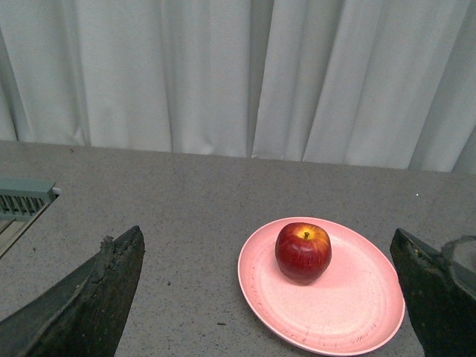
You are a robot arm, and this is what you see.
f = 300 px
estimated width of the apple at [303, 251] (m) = 0.07
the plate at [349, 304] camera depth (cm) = 40
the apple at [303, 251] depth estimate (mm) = 390
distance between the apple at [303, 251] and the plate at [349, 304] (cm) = 10
